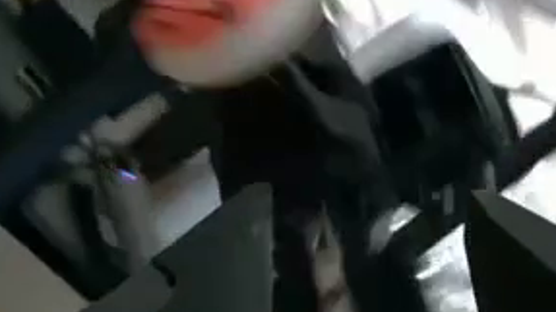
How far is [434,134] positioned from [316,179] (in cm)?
5.8

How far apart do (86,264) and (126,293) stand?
0.960 metres

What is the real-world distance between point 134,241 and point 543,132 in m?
0.701

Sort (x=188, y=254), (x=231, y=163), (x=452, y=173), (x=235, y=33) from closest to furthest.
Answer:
(x=188, y=254) < (x=235, y=33) < (x=231, y=163) < (x=452, y=173)

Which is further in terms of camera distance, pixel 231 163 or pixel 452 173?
pixel 452 173

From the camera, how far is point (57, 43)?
3.614 feet

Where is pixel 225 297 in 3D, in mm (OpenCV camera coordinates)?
(-6, 16, 72)

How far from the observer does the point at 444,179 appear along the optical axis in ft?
0.803

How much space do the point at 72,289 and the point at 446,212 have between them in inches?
34.62

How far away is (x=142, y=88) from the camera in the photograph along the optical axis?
0.583 meters

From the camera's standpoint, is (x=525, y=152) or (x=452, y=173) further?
(x=525, y=152)

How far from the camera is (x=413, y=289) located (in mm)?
218

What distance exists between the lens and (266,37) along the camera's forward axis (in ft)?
0.503

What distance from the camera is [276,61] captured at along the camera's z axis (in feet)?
0.527

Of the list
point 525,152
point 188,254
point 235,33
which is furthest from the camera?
point 525,152

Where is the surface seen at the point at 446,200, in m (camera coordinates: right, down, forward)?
(0.067, 0.017, 0.247)

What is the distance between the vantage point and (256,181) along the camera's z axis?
0.224 m

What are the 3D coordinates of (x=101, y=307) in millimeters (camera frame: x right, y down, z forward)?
(-18, 15, 67)

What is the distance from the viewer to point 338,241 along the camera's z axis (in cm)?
22.7

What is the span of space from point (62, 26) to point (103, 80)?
59.1cm

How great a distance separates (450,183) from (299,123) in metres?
0.072

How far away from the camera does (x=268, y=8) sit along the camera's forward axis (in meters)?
0.153
